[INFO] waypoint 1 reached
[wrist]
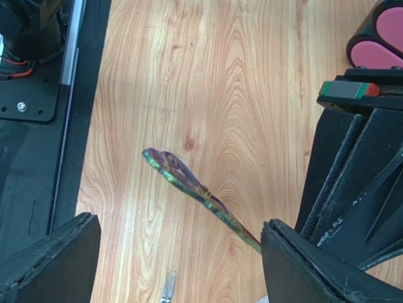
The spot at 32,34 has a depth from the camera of 0.41 m.
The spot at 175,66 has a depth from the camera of 0.52 m.
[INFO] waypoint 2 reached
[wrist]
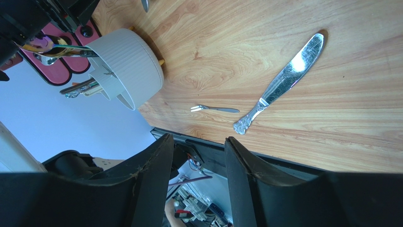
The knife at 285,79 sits 0.22 m from the camera.
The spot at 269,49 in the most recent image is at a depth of 0.21 m.
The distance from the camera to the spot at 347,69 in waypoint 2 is 0.17 m.
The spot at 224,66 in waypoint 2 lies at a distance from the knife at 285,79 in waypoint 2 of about 0.09 m.
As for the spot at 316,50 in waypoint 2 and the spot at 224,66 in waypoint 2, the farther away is the spot at 224,66 in waypoint 2.
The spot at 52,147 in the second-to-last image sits 0.46 m from the camera.
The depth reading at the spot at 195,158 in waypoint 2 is 0.65 m.
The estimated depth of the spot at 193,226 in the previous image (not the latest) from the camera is 0.45 m.
